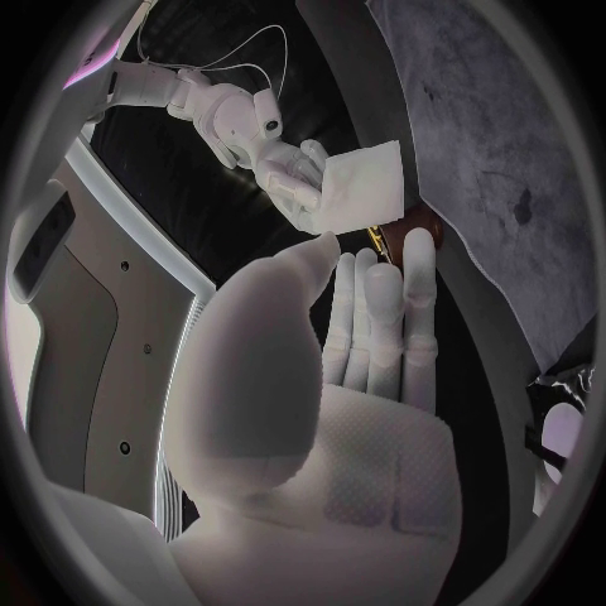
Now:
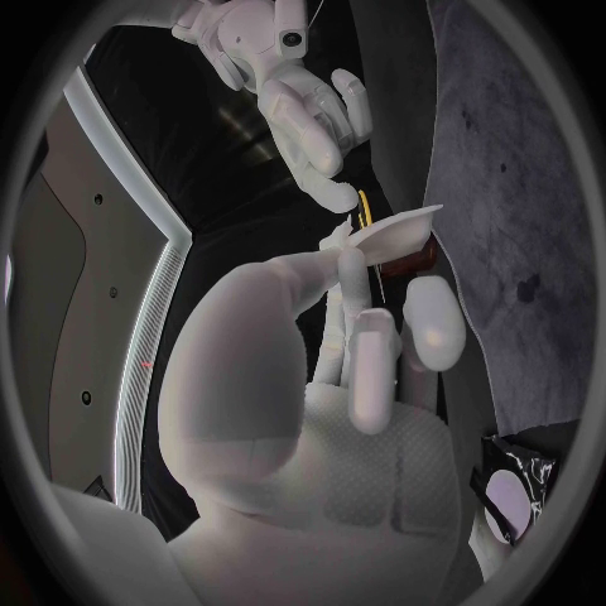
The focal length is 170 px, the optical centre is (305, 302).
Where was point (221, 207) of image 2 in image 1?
[240, 255]
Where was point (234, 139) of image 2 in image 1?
[240, 192]
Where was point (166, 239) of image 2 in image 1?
[192, 294]
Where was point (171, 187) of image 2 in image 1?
[190, 246]
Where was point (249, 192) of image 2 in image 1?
[264, 235]
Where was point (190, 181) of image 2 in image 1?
[207, 237]
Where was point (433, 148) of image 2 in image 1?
[413, 133]
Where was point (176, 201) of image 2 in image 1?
[197, 258]
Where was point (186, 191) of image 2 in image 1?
[205, 247]
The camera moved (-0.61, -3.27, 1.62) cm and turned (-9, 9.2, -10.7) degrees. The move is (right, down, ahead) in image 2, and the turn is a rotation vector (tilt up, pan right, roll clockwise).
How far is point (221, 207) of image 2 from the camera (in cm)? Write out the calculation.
In image 1: (240, 255)
Lens distortion: too large to triangulate
Depth by eye ≈ 125.6 cm
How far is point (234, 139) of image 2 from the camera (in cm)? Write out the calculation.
In image 1: (240, 192)
Lens distortion: too large to triangulate
Depth by eye ≈ 88.6 cm
